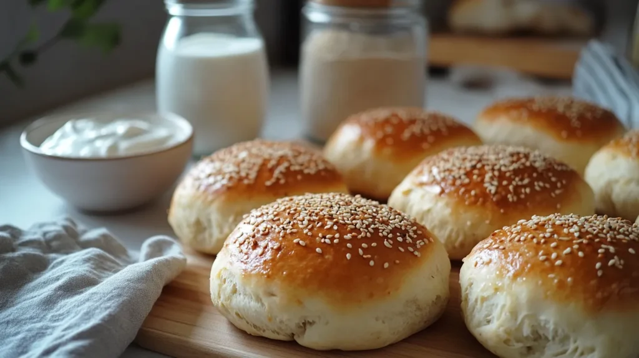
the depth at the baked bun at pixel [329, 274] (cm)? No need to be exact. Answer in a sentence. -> I'd estimate 43 centimetres.
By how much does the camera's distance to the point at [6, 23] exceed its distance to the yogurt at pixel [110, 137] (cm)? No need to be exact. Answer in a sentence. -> My estimate is 10 centimetres.
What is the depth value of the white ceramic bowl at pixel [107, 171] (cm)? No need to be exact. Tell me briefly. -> Depth: 54 centimetres.
